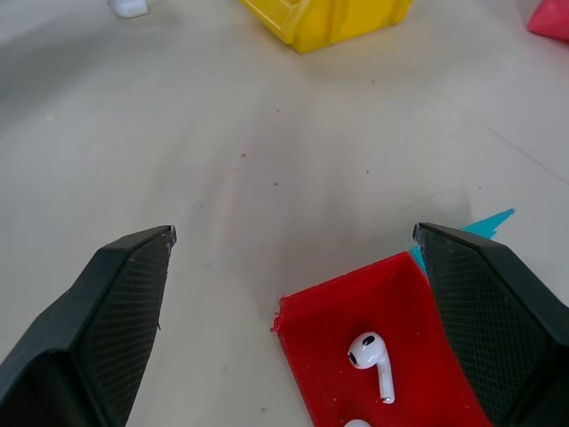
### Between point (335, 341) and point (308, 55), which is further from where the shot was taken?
point (308, 55)

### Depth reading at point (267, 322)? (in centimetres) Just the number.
18.3

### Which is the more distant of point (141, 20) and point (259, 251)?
point (141, 20)

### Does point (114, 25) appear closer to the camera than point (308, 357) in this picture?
no

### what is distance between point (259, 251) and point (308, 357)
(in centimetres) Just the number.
6.6

